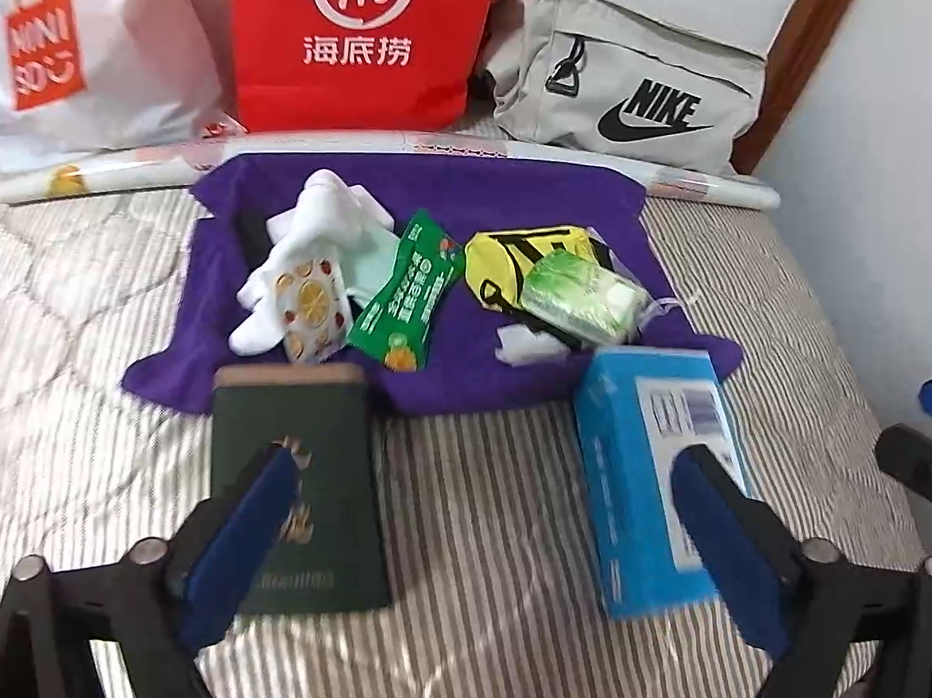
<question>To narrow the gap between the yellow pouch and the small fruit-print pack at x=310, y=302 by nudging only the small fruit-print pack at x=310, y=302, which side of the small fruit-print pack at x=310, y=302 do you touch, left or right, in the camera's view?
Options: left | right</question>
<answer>left</answer>
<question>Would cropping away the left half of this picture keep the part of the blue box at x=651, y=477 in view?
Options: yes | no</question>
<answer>yes</answer>
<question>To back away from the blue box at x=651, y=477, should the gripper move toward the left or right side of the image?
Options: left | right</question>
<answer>left</answer>
